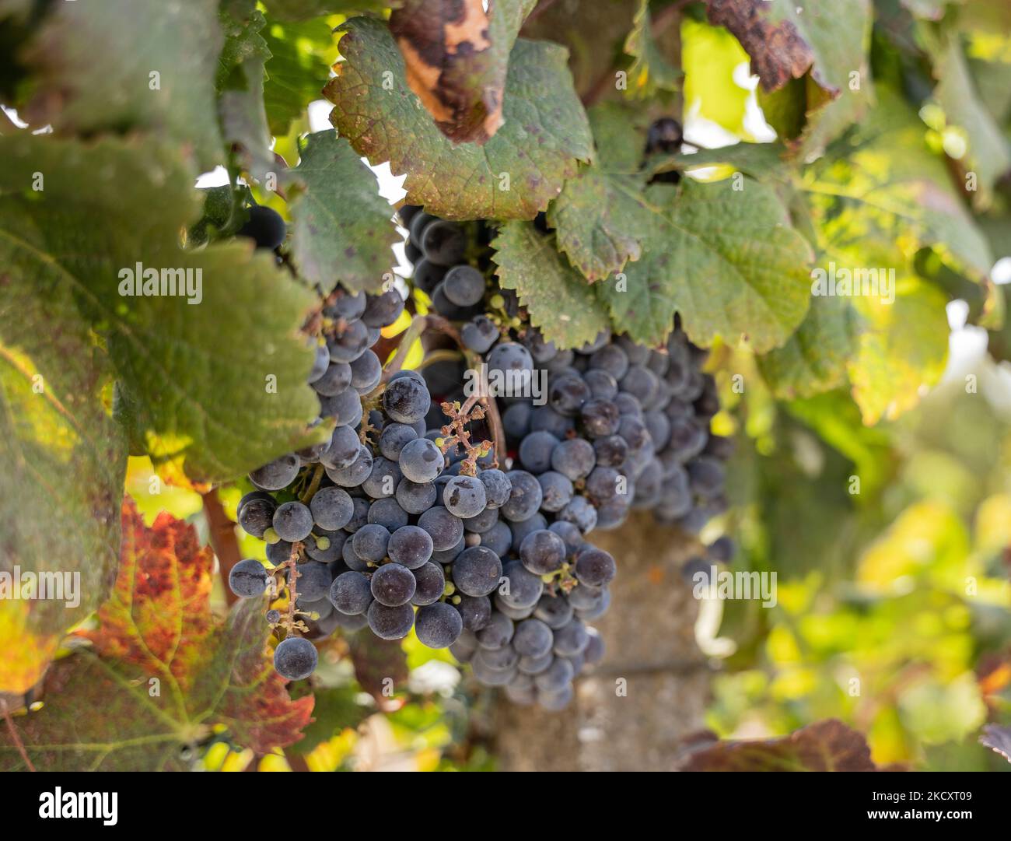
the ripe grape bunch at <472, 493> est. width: 15 cm
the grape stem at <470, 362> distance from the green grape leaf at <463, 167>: 6 cm
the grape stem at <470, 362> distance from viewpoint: 39 cm
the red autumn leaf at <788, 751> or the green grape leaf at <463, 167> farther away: the red autumn leaf
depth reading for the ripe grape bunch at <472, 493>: 35 cm
